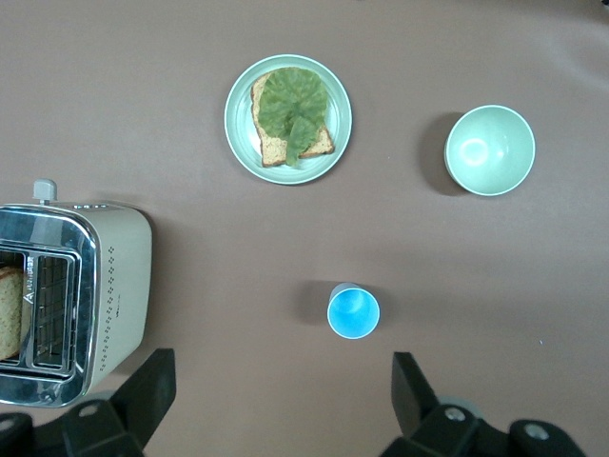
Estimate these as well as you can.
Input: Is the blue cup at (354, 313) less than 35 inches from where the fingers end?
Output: yes
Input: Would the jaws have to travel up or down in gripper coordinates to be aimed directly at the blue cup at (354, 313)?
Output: down
